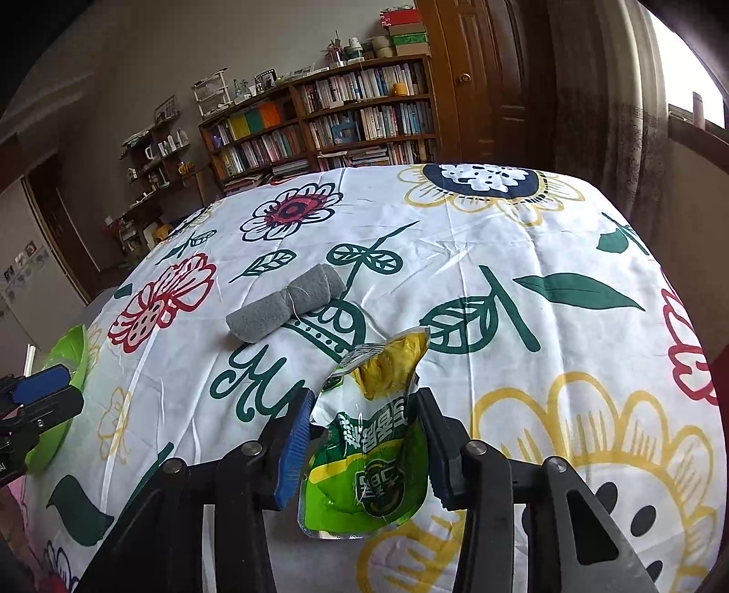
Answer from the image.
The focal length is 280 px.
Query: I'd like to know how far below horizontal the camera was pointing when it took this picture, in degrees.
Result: 42°
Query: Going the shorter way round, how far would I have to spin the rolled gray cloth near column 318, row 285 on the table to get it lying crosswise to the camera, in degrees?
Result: 27°
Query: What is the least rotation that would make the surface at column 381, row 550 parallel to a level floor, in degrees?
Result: 0°
